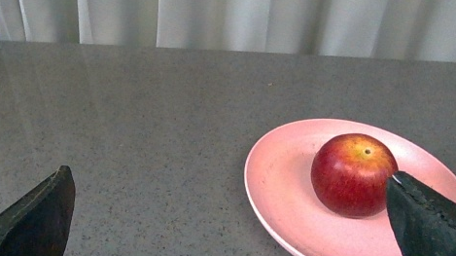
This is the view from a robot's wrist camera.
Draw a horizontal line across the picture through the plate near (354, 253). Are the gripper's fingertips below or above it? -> above
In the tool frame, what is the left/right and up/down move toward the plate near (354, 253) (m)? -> right 0.141 m, then down 0.227 m
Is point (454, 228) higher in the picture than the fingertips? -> no
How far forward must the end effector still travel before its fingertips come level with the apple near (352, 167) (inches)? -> 7.9 in
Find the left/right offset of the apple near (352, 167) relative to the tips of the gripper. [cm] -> right 14.0 cm
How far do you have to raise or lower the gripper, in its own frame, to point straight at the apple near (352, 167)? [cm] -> down 16.1 cm
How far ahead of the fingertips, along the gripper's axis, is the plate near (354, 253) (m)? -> 0.158 m
